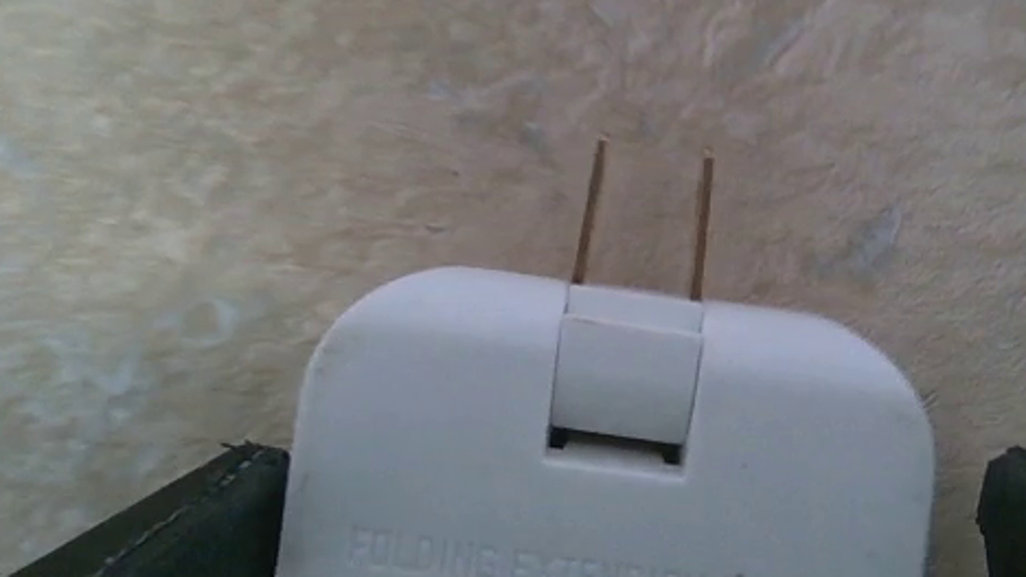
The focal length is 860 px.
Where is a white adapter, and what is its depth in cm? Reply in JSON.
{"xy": [582, 507], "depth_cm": 8.3}
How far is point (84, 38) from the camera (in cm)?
10.2
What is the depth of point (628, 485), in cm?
8.3
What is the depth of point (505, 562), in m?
0.08
